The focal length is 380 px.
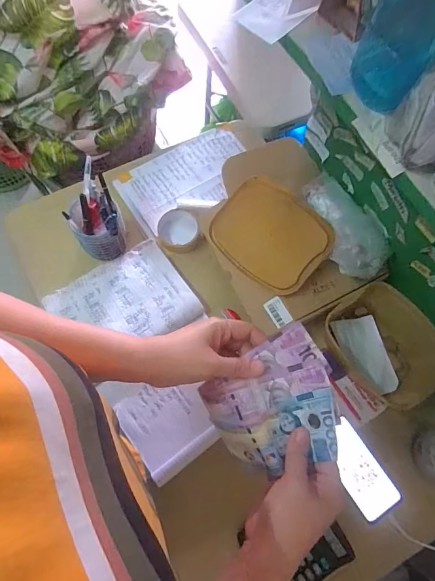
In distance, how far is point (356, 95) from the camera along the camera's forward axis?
44.4 centimetres

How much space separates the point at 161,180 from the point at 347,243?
16.49 inches

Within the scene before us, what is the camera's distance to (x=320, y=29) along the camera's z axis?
486 mm

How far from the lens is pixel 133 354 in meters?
0.36

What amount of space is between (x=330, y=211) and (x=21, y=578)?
2.049 ft

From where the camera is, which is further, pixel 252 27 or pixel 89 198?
pixel 89 198

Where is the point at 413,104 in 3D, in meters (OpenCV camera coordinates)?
(0.190, -0.179, 0.374)

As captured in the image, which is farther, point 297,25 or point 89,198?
point 89,198

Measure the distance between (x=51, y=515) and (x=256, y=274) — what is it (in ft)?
1.71

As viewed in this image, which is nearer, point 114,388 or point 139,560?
point 139,560

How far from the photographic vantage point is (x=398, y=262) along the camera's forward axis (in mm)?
636

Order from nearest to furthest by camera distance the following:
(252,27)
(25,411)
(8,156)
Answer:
1. (25,411)
2. (252,27)
3. (8,156)

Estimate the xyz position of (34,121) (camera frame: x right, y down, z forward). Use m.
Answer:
(-0.391, -0.360, 0.817)

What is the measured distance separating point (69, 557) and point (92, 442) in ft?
0.21

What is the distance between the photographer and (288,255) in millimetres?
663

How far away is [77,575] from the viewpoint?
0.18m

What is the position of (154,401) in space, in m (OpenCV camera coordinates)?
(-0.109, 0.194, 0.644)

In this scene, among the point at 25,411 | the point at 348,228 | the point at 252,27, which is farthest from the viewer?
the point at 348,228

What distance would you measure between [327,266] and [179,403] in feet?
1.17

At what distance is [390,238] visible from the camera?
640 mm

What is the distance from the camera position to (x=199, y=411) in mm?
629

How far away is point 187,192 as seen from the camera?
80.5cm

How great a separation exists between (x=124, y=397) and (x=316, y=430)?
15.27 inches
